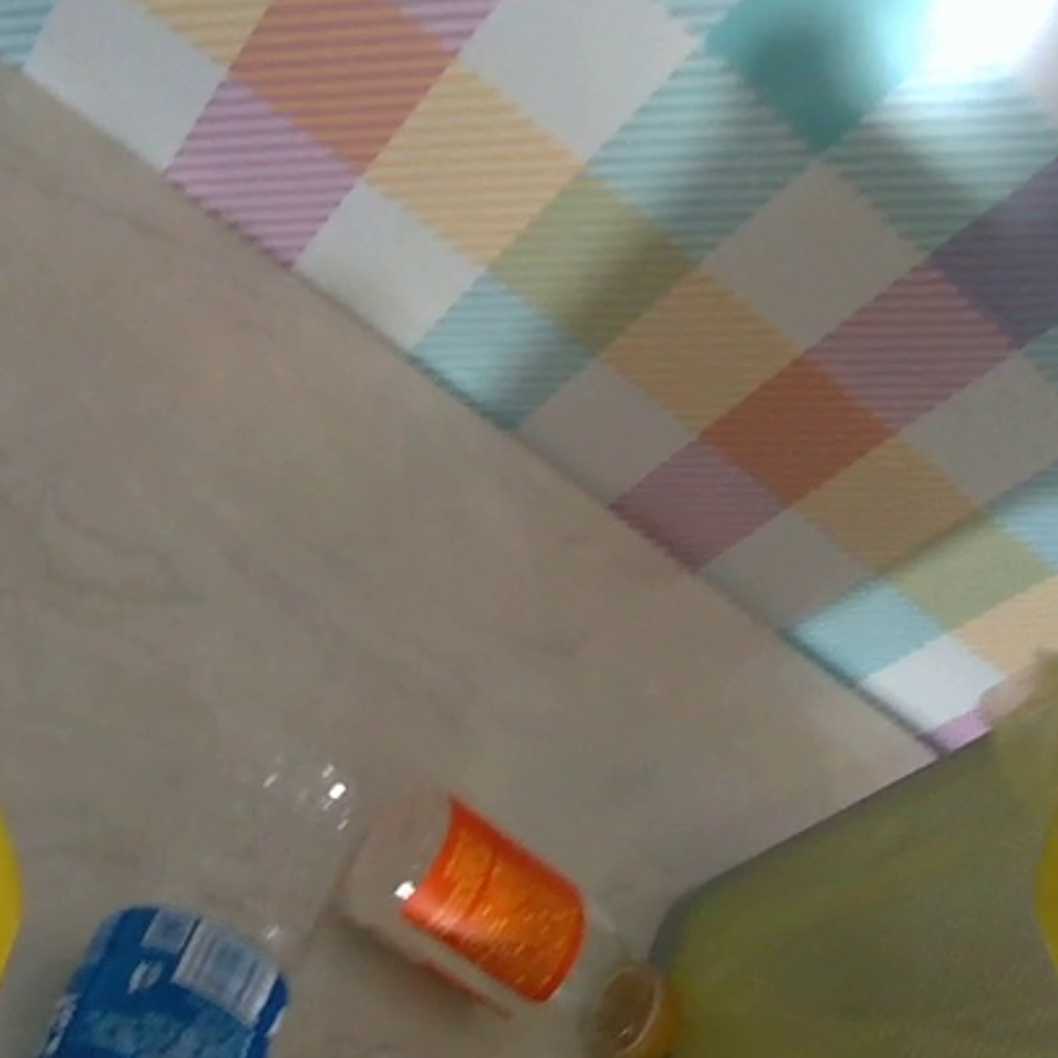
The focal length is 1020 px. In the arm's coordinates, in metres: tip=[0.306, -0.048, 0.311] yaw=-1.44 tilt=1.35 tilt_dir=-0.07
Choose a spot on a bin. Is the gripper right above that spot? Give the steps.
Bin: pixel (898, 934)
Going straight down, the gripper lands: below the picture
Error right in the picture: about 0.302 m
Error up in the picture: about 0.115 m
Picture right, in the arm's axes = (cos(yaw), sin(yaw)) = (cos(-1.44), sin(-1.44)) = (0.130, -0.991)
Picture up, in the arm's axes = (-sin(yaw), cos(yaw)) = (0.991, 0.130)
Move = error right * picture right + error up * picture up = 0.302 * (0.130, -0.991) + 0.115 * (0.991, 0.130) = (0.153, -0.284) m
Goal = tip + move = (0.306, -0.048) + (0.153, -0.284) = (0.459, -0.332) m
Distance to move = sqrt(0.153^2 + (-0.284)^2) = 0.323 m
Lined up (within 0.02 m)? 0.323 >= 0.02, so no
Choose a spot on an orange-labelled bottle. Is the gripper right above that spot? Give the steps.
Orange-labelled bottle: pixel (482, 895)
Going straight down, the gripper lands: below the picture
Error right in the picture: about 0.173 m
Error up in the picture: about 0.124 m
Picture right, in the arm's axes = (cos(yaw), sin(yaw)) = (cos(-1.44), sin(-1.44)) = (0.130, -0.991)
Picture up, in the arm's axes = (-sin(yaw), cos(yaw)) = (0.991, 0.130)
Move = error right * picture right + error up * picture up = 0.173 * (0.130, -0.991) + 0.124 * (0.991, 0.130) = (0.145, -0.155) m
Goal = tip + move = (0.306, -0.048) + (0.145, -0.155) = (0.451, -0.203) m
Distance to move = sqrt(0.145^2 + (-0.155)^2) = 0.212 m
Lined up (within 0.02 m)? 0.212 >= 0.02, so no
